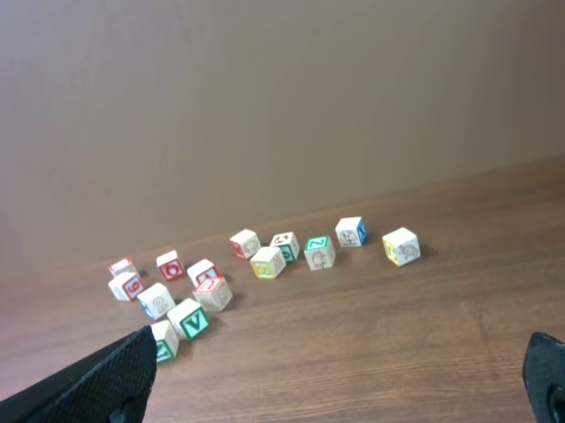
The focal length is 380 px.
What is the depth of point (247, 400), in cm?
32.6
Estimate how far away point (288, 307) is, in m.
0.43
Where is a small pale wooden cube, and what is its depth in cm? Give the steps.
Location: (157, 301)
Edge pixels: (148, 288), (164, 313)
Size in pixels = √((164 - 148)² + (313 - 288)²) = 30 px
True size ≈ 3.7 cm
Distance = focal length · true size / size in pixels = 380 · 3.7 / 30 = 46.9 cm
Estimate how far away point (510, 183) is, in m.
0.56
